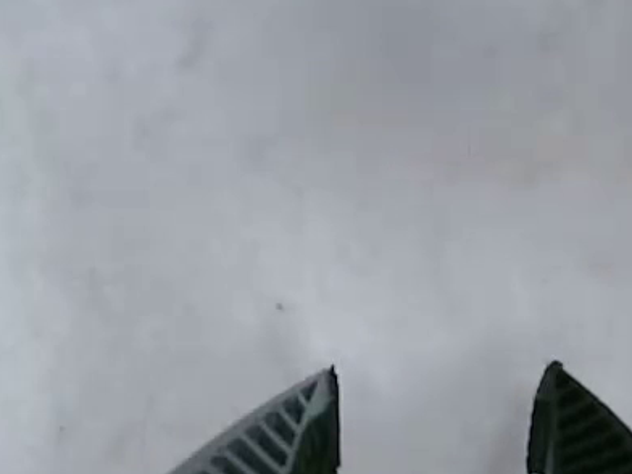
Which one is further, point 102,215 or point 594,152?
point 102,215

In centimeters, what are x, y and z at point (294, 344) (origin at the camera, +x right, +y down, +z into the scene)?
(-0.4, 2.1, 14.2)

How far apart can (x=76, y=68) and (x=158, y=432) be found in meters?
0.081

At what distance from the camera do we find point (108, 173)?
16.1 centimetres

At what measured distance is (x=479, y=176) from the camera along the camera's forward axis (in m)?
0.133

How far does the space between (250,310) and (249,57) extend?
0.051 metres

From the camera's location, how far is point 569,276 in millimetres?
126

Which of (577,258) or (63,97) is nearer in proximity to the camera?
(577,258)

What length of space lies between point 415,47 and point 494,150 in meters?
0.025

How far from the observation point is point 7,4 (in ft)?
0.570

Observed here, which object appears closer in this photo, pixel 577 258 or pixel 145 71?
pixel 577 258

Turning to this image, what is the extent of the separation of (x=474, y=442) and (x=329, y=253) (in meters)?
0.044

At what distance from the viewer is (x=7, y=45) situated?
173 mm

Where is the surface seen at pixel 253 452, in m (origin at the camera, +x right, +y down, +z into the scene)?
(-0.009, 0.031, 0.105)

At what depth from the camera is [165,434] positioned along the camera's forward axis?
150 millimetres

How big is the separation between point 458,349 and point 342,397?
2.4 cm

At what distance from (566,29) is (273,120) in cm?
5.8

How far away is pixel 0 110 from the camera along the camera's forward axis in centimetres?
17.2

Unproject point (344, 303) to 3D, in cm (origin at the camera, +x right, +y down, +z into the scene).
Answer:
(0.5, 1.3, 14.0)

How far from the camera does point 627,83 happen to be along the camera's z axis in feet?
0.413

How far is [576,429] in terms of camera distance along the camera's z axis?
10.3 cm
